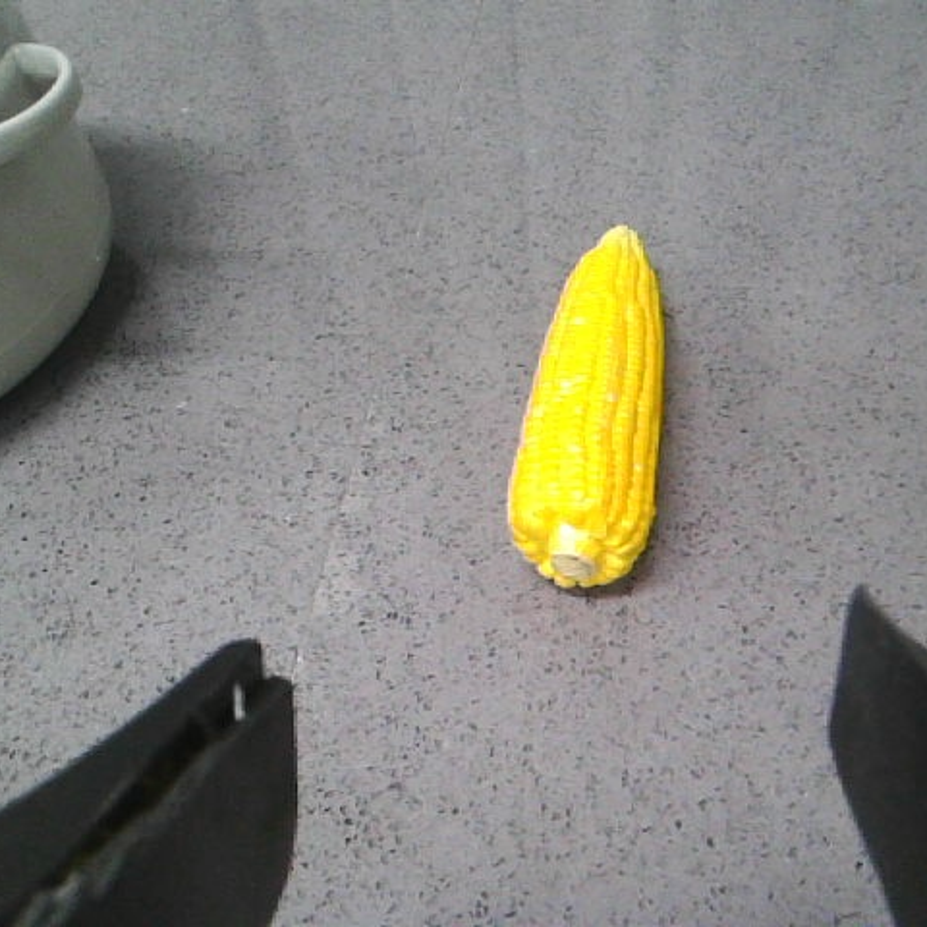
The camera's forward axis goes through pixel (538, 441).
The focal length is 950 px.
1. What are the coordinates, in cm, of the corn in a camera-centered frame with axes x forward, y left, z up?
30.5, -1.3, -2.1
